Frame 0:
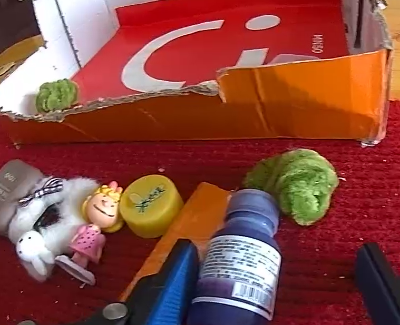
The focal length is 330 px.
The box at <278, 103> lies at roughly 15 centimeters from the camera.
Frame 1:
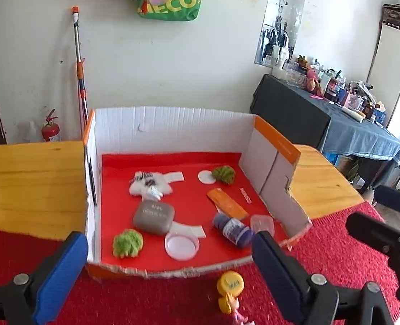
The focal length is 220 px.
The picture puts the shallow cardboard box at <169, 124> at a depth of 35 centimeters.
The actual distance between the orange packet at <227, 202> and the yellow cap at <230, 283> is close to 13 centimeters.
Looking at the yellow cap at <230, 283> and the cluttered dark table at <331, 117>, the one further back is the cluttered dark table.
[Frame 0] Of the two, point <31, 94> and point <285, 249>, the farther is point <31, 94>.
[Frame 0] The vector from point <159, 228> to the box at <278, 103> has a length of 8 centimeters.
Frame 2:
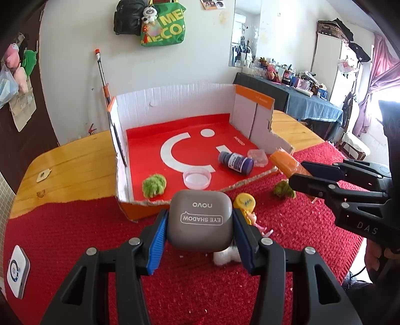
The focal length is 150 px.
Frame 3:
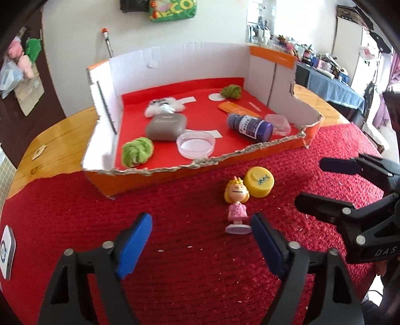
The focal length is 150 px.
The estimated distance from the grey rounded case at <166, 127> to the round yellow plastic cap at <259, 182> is 12 centimeters.
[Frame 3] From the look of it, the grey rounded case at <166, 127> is 18 centimeters from the camera.
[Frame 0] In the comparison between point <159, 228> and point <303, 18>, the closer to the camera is point <159, 228>.
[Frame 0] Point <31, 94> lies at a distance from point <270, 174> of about 25 centimeters.
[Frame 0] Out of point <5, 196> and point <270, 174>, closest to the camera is point <270, 174>.
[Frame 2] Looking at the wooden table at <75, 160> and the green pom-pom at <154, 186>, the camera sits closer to the green pom-pom.
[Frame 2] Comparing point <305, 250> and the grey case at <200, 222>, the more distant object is the grey case at <200, 222>.
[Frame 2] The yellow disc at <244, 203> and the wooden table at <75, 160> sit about 37 centimeters from each other.
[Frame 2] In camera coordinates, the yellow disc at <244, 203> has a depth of 20 centimeters.
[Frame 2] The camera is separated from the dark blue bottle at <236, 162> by 24 centimeters.
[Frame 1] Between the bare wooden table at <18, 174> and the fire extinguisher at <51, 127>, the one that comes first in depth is the bare wooden table.
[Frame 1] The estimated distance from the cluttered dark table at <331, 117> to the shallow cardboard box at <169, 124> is 88 centimeters.
